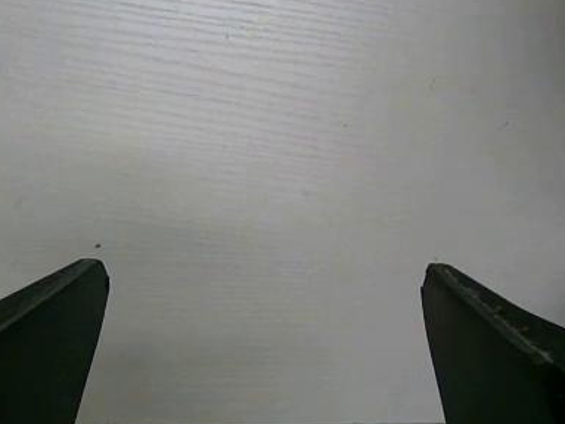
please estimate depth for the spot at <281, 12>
Around 30.7 centimeters.

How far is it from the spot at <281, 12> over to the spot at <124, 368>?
Around 20.4 centimeters, point to point.

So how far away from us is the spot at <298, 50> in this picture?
Around 31.1 centimeters.

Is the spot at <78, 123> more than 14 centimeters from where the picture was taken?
Yes

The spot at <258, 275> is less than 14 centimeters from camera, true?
No

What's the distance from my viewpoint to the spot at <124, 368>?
Roughly 30.1 centimeters.

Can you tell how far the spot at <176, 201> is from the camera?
It's about 30.1 centimeters away.

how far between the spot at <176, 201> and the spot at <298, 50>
Just about 10.3 centimeters.

